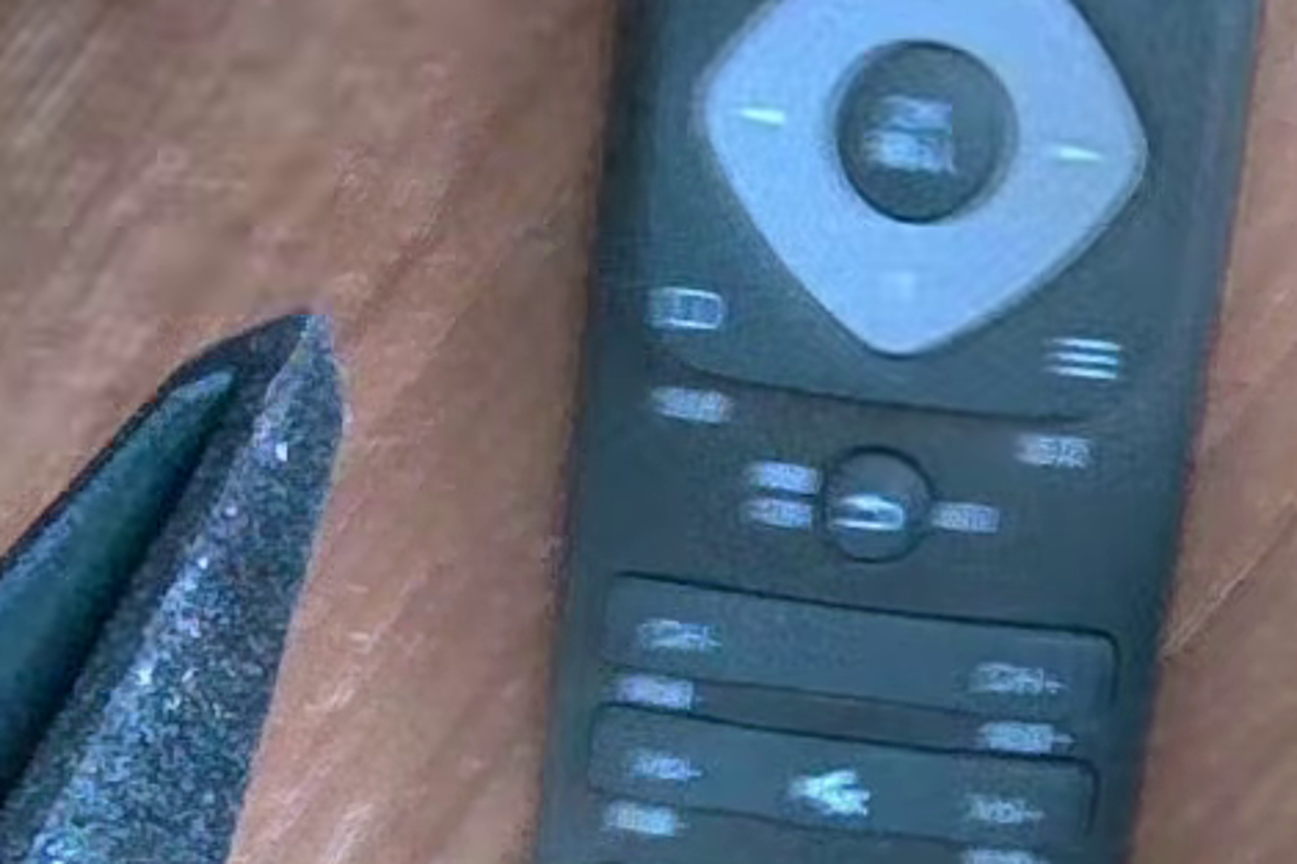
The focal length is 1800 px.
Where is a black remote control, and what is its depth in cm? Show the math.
Position in the image: (903, 340)
Edge pixels: (585, 370), (1187, 443)
Size in pixels = sqrt((1187 - 585)^2 + (443 - 370)^2) = 606 px
Real size: about 4.8 cm
Distance = focal length * real size / size in pixels = 1800 * 4.8 / 606 = 14.3 cm
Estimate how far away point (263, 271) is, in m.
0.159
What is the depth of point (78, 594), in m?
0.095
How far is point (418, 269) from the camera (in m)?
0.159
